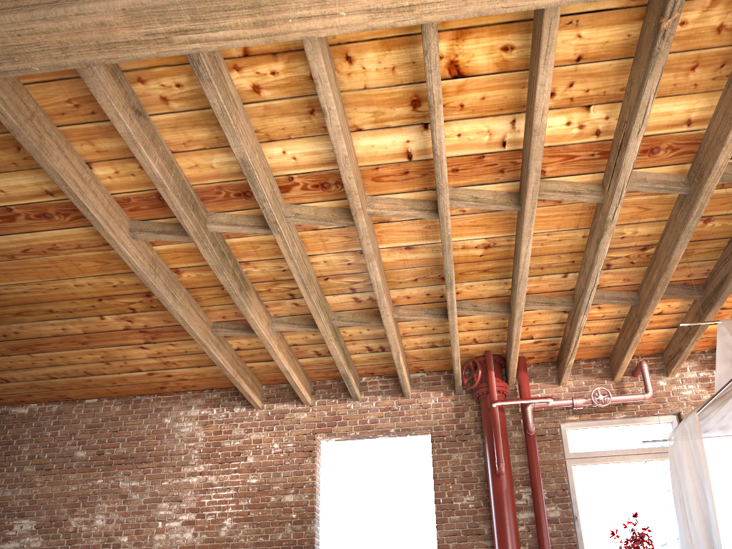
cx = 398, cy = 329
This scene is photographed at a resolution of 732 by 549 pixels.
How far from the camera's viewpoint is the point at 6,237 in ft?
15.8

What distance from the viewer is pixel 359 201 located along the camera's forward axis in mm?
4170

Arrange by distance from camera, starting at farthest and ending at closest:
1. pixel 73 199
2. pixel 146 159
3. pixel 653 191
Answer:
1. pixel 653 191
2. pixel 73 199
3. pixel 146 159

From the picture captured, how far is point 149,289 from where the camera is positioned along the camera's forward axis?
5.02m

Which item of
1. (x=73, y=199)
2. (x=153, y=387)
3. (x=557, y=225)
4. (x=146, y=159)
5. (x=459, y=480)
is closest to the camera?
(x=146, y=159)

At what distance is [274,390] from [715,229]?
16.1 feet

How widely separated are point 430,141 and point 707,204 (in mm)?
1963

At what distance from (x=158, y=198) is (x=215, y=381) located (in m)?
3.28

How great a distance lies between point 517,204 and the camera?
4.49 metres

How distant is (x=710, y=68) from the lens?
363 cm

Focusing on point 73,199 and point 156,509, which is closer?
point 73,199

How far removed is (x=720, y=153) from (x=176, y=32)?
3173mm

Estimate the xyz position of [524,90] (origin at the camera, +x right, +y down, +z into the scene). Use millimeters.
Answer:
(744, -1411, 3728)

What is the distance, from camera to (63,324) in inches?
237

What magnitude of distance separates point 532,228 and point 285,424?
4010 millimetres

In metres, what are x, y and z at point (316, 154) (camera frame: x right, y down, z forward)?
(-0.54, -1.15, 4.13)

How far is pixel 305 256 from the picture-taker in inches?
200

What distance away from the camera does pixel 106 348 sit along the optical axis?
6501 mm

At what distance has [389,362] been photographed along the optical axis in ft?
23.1

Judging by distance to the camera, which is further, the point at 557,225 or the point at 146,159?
the point at 557,225

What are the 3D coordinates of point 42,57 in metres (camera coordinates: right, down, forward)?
(-1.60, -1.22, 2.83)

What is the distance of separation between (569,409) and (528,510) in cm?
120

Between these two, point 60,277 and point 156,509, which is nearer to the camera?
point 60,277
